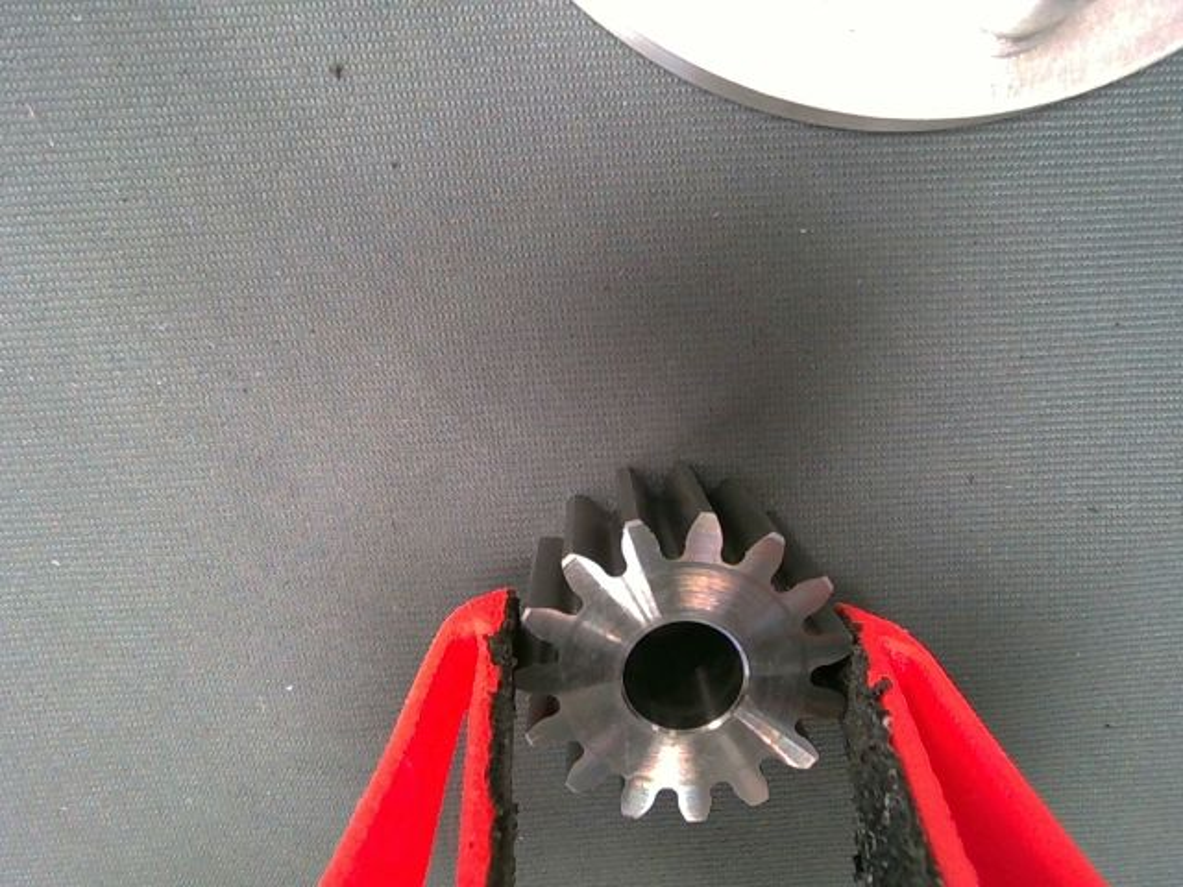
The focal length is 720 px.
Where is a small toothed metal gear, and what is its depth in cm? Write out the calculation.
Pixel: (675, 675)
Edges: (528, 629), (839, 659)
Apparent span = sqrt((839 - 528)^2 + (659 - 629)^2) = 312 px
Real span ≈ 3.7 cm
Distance from the camera = focal length * real span / apparent span = 720 * 3.7 / 312 = 8.5 cm
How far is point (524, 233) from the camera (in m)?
0.097
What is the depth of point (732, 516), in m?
0.094
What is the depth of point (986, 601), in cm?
11.1
